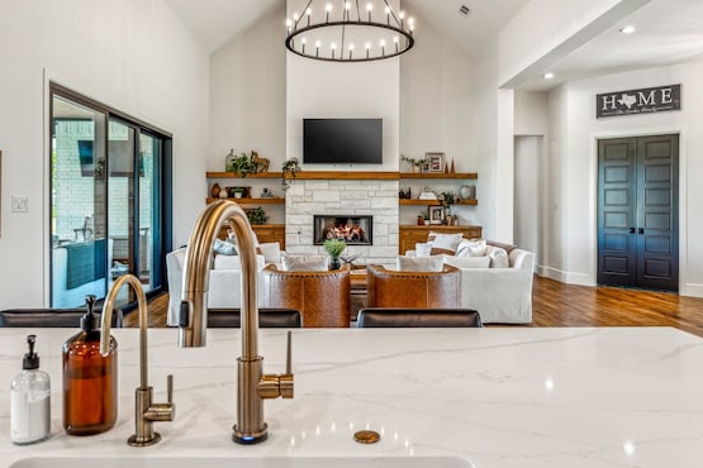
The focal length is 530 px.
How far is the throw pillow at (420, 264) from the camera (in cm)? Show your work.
Edges: (396, 263), (443, 263)
Physical span ≈ 38.1 cm
Span in the image = 443 - 396 = 47 px
Depth = focal length × physical span / span in the image = 530 × 38.1 / 47 = 429.6 cm
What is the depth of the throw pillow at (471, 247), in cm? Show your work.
Edges: (456, 248), (487, 248)
Physical span ≈ 31.8 cm
Span in the image = 487 - 456 = 31 px
Depth = focal length × physical span / span in the image = 530 × 31.8 / 31 = 543.7 cm
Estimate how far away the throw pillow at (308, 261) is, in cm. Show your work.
Edges: (282, 262), (328, 263)
Physical span ≈ 37.7 cm
Span in the image = √((328 - 282)² + (263 - 262)²) = 46 px
Depth = focal length × physical span / span in the image = 530 × 37.7 / 46 = 434.4 cm
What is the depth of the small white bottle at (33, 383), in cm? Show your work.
Edges: (30, 334), (30, 443)
Physical span ≈ 17.0 cm
Span in the image = 443 - 334 = 109 px
Depth = focal length × physical span / span in the image = 530 × 17.0 / 109 = 82.7 cm
